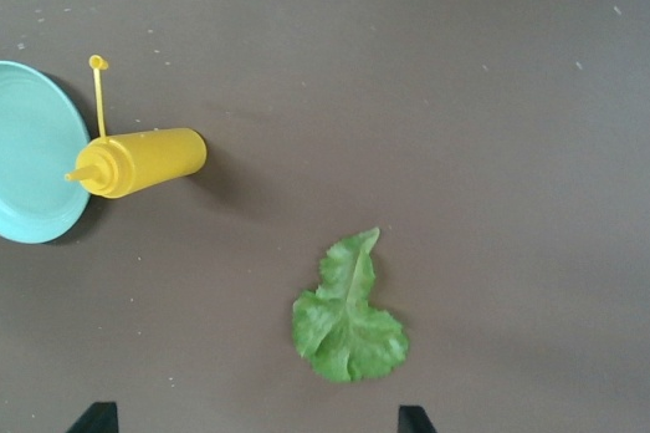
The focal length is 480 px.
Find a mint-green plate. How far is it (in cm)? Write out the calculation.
Pixel: (13, 132)
Edge pixels: (14, 62), (14, 240)
Apparent size = 240 - 62 = 178 px
Actual size ≈ 19.7 cm
Distance from the camera = focal length × actual size / apparent size = 480 × 19.7 / 178 = 53.1 cm
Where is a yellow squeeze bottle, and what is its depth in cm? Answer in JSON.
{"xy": [118, 164], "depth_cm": 35.8}
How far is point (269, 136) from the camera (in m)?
0.473
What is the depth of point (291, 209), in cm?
48.7
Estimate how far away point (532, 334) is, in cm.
45.8
